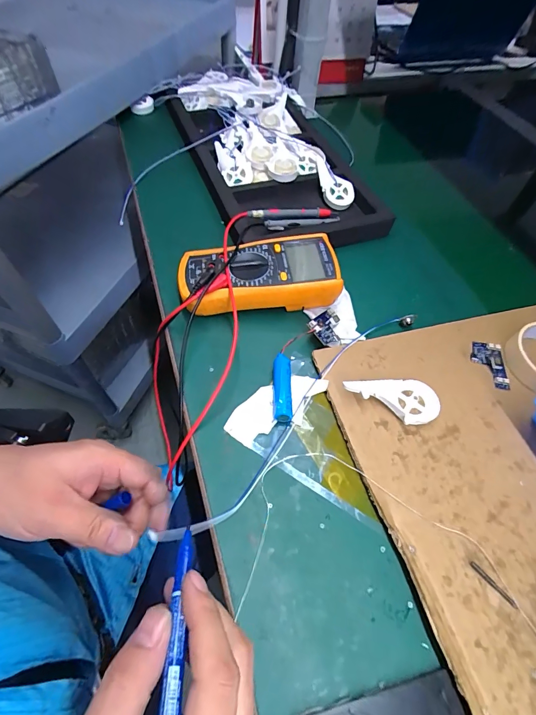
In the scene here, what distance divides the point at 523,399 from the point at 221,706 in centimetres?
36.9

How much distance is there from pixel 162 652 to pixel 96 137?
1187 mm

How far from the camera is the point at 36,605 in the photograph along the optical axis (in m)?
0.254

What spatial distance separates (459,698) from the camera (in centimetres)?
23.7

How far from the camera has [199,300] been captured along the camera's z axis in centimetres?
37.8

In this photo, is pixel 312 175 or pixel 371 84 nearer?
pixel 312 175

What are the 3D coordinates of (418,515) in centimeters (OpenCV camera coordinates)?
(12.8, 13.4, 29.7)

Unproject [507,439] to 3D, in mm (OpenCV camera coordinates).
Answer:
(233, 80, 340)

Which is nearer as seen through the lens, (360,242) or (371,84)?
(360,242)

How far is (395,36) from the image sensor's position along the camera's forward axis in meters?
0.981

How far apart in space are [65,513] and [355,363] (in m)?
0.285

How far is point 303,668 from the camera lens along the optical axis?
0.246 metres

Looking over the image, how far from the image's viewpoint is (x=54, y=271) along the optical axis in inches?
29.30

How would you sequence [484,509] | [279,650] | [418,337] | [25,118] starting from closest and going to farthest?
[279,650] < [484,509] < [418,337] < [25,118]

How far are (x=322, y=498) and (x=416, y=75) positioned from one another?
1008 mm

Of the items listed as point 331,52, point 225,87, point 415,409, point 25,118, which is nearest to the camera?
point 415,409

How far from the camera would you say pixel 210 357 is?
380 mm

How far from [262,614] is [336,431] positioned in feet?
0.525

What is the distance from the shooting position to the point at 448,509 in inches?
11.85

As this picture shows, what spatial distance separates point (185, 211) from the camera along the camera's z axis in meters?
0.627

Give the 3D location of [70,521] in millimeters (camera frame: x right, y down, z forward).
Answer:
(-127, 106, 226)

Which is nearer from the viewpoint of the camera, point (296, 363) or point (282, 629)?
point (282, 629)

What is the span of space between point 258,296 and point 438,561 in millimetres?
294
